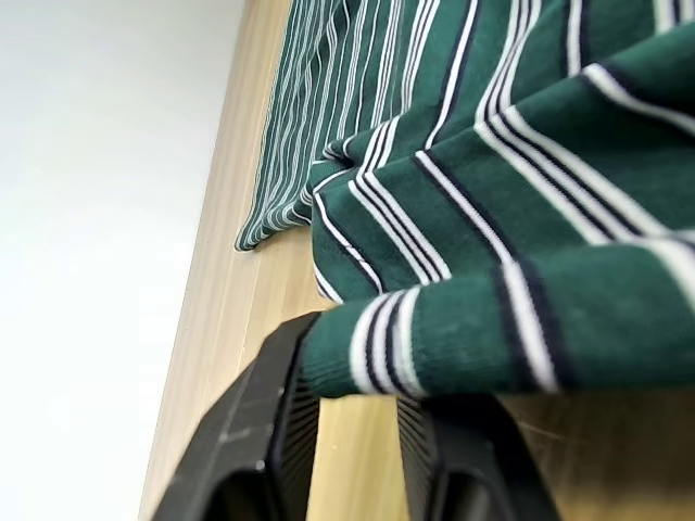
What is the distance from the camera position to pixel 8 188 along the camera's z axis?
508 millimetres

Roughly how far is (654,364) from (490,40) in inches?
3.85

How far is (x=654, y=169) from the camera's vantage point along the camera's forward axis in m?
0.061

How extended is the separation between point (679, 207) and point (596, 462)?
0.056 metres

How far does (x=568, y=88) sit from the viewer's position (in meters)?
0.065

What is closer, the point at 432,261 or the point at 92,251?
the point at 432,261

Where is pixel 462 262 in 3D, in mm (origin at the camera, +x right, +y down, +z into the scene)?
(31, -6, 91)

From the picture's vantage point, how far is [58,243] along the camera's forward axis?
0.549 m

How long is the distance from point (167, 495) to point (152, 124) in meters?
0.743

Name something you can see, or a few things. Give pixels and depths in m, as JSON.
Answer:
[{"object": "striped cuff", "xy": [436, 348], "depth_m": 0.058}]

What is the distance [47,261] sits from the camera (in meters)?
0.541

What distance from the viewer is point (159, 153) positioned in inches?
24.46

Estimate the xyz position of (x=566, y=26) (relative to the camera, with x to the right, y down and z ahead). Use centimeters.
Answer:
(4.7, -5.6, 7.1)

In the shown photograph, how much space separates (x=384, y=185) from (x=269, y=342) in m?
0.060

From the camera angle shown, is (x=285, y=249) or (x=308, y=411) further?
(x=285, y=249)

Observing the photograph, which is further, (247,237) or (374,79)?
(247,237)

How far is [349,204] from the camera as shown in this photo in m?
0.115

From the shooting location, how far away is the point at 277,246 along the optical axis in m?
0.249
